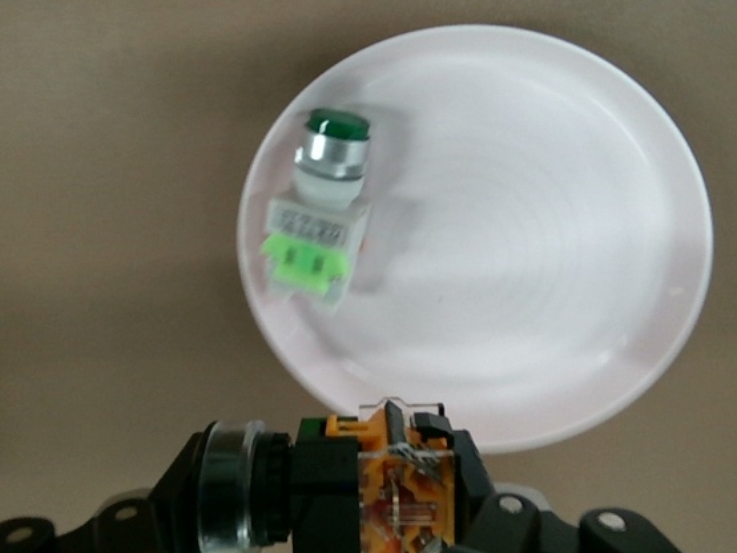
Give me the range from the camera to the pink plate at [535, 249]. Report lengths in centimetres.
The pink plate at [535, 249] sits about 21.6 centimetres away.
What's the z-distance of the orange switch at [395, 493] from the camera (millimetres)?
Around 129 millimetres.
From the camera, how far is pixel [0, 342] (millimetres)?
The depth is 309 millimetres.
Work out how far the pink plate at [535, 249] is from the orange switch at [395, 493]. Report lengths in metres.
Approximately 0.126 metres.
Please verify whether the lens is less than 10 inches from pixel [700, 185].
Yes
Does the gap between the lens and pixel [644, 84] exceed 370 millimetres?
No
